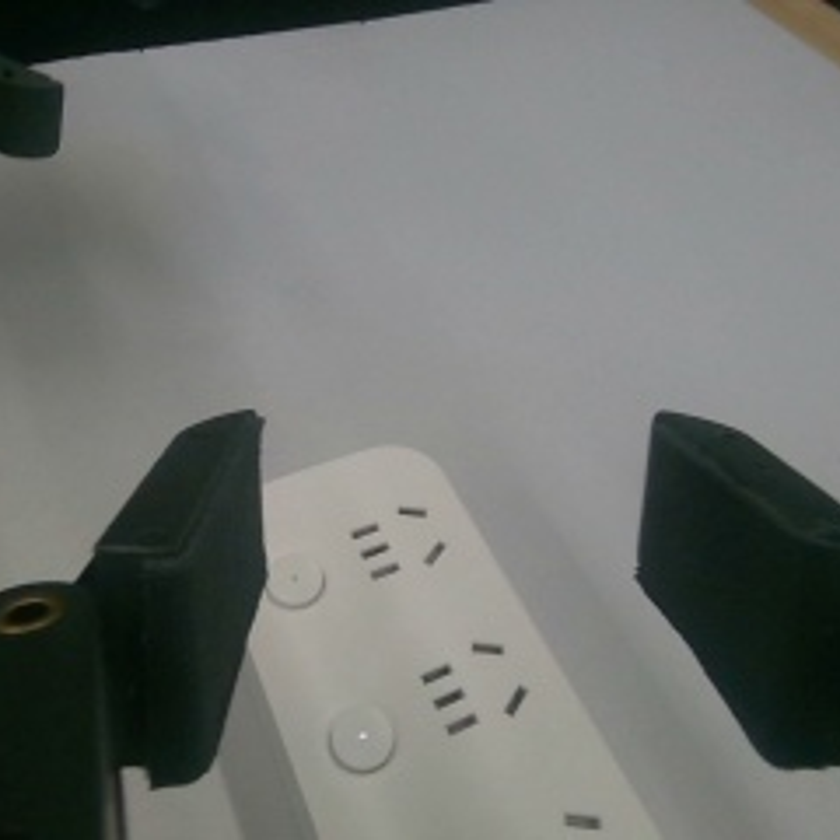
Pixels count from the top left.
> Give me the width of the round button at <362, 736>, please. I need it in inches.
roughly 0.6 in
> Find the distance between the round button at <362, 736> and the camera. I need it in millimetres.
roughly 171 mm
